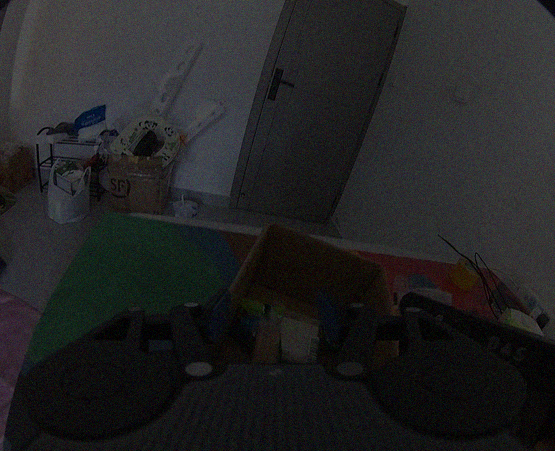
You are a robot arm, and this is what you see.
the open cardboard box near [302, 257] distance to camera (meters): 0.320
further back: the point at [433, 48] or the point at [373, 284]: point at [433, 48]
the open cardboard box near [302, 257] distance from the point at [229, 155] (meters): 1.632
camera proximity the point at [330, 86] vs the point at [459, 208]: point at [459, 208]
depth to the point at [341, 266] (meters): 0.313
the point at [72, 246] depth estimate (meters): 1.180
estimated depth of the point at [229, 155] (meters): 1.798
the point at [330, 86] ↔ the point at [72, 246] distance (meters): 1.993
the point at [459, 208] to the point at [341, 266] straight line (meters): 0.998
